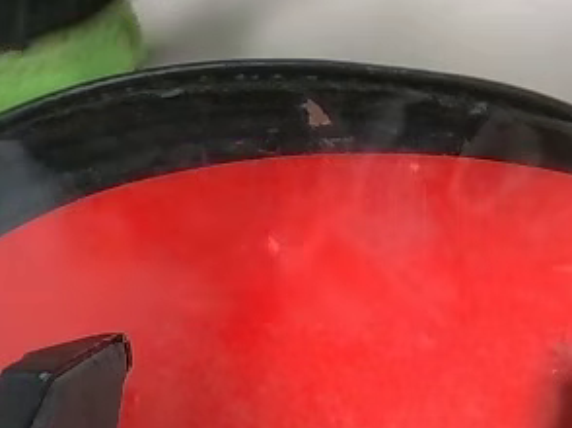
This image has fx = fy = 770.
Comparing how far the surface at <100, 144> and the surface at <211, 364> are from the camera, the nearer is the surface at <211, 364>.
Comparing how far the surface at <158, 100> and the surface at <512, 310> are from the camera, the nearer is the surface at <512, 310>.
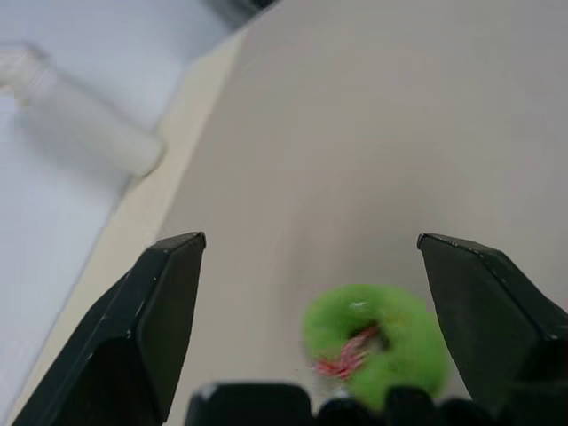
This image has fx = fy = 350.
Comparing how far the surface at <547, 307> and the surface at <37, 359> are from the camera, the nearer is the surface at <547, 307>.
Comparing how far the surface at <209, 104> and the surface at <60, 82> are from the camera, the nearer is the surface at <60, 82>.
